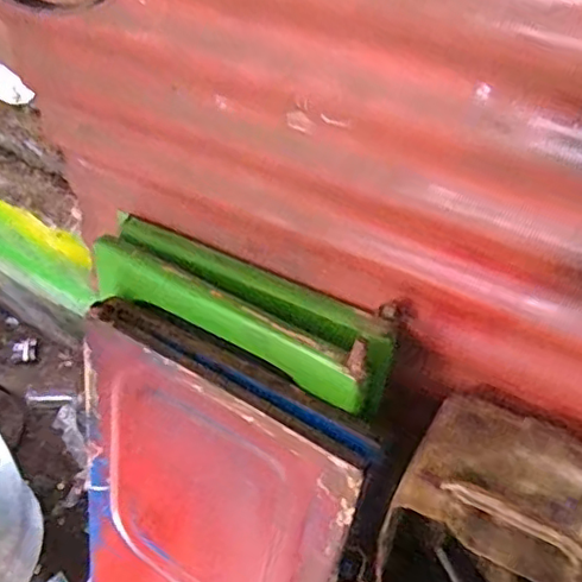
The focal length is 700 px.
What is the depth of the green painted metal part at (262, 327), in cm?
75.4
